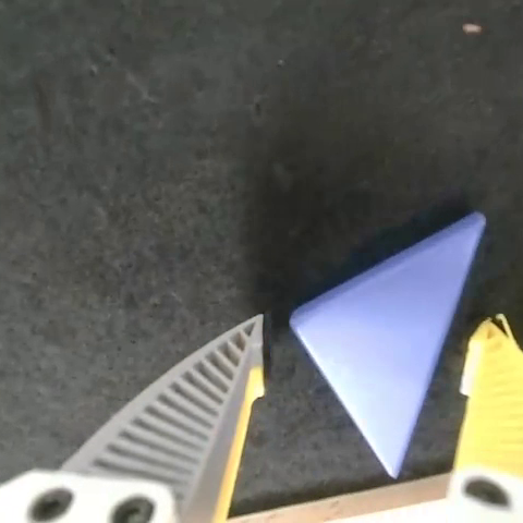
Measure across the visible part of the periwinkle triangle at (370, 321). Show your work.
True span ≈ 3.7 cm
Endpoints: (300, 297), (443, 347)
Span in pixels = √((443 − 300)² + (347 − 297)²) = 151 px
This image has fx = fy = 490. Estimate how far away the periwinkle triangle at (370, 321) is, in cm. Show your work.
Depth = focal length × true span ÷ span in pixels = 490 × 3.7 ÷ 151 = 12.0 cm
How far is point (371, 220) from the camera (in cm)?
11.5
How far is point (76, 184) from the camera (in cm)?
11.7
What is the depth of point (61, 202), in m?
0.119
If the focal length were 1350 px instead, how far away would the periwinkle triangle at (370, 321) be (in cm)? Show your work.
Depth = focal length × true span ÷ span in pixels = 1350 × 3.7 ÷ 151 = 33.1 cm
